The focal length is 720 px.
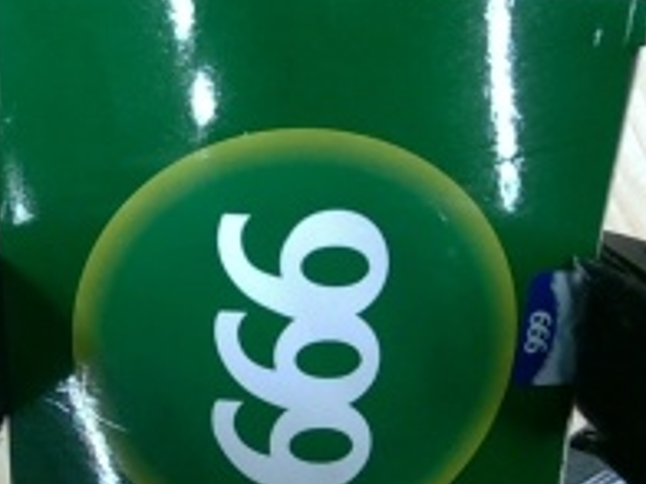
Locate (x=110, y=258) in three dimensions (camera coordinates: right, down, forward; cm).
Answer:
(-2.5, 0.2, 8.3)

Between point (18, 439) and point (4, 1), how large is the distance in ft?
0.177

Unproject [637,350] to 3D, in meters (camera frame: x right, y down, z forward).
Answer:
(0.034, 0.012, 0.083)

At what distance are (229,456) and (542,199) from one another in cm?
4.9

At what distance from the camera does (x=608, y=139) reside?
0.085 metres

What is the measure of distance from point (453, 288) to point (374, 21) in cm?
3.2

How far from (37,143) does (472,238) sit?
0.168 feet

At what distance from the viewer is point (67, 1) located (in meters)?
0.075

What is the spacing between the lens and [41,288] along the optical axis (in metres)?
0.084

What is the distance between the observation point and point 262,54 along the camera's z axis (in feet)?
0.256

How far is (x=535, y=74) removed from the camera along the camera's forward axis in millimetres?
82

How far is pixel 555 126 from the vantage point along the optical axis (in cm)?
8.4

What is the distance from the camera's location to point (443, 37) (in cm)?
8.0

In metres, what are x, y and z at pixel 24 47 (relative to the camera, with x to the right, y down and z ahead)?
(-0.033, -0.022, 0.076)

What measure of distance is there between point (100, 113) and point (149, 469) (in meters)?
0.045

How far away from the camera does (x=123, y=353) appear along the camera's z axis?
0.282ft

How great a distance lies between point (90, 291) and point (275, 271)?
0.022 metres

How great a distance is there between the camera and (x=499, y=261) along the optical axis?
8.7cm
